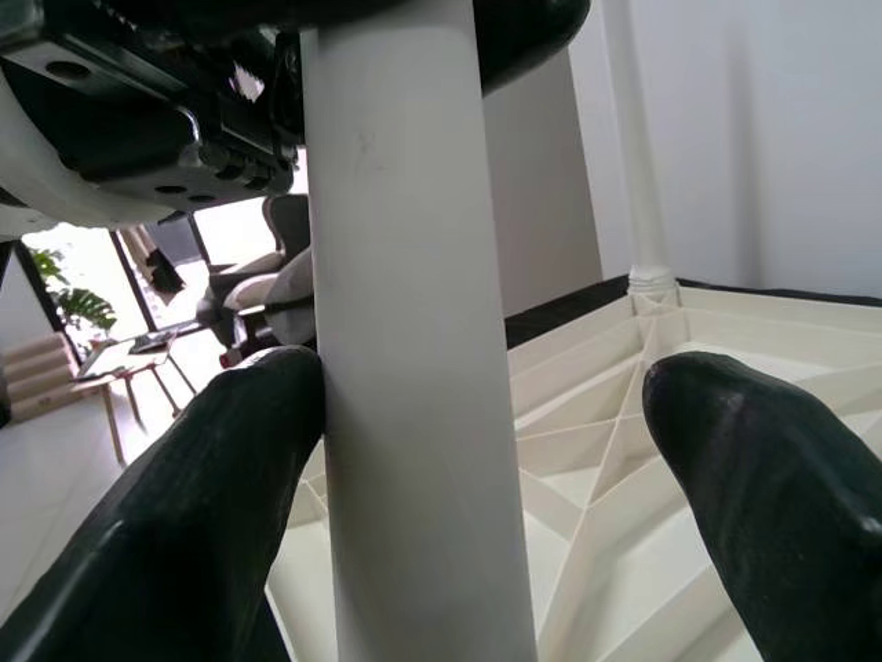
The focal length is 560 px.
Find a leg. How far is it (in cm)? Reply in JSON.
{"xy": [415, 346], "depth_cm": 8.7}
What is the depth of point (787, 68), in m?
0.51
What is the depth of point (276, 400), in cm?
8.0
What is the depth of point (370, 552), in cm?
8.7
